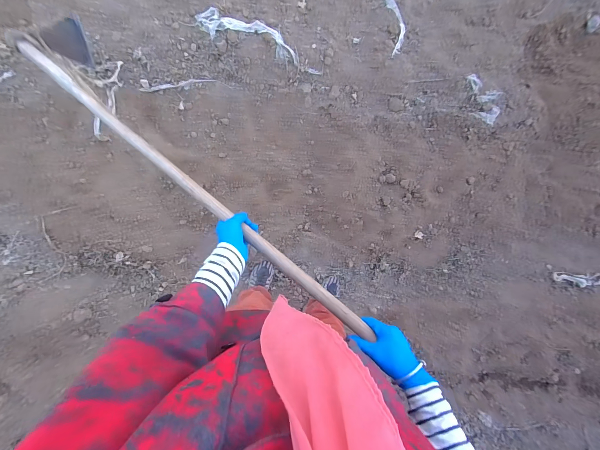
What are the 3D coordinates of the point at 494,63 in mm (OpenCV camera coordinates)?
(915, -758, 1244)

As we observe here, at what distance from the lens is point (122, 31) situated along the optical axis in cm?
108.5

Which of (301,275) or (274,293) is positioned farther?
(274,293)

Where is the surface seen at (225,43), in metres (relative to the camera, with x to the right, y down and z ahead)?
(-0.317, -0.765, 1.119)

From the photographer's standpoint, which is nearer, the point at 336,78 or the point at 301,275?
the point at 301,275

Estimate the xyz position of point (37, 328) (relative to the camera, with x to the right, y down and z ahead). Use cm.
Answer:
(-104.1, 40.9, 105.2)

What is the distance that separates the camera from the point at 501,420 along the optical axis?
1.368 meters

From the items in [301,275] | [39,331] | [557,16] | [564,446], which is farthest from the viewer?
[564,446]

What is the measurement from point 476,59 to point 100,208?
179.1cm

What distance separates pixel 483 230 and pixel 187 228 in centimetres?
145.7

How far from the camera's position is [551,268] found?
142.1 cm

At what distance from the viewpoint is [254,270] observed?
4.018 ft

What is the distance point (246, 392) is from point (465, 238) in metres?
1.458

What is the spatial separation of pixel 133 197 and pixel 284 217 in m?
0.640

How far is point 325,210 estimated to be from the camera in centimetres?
126.4

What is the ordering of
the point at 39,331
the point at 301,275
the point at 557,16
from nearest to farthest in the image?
the point at 301,275 < the point at 39,331 < the point at 557,16

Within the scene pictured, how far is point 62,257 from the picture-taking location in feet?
3.589

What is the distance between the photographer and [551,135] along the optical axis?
1.322m

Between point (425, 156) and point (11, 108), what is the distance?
1783 millimetres

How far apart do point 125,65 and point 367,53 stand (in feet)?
3.391

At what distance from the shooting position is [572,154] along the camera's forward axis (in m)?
1.329

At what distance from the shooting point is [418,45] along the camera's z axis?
1.233m

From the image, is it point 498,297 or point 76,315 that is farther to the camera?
point 498,297
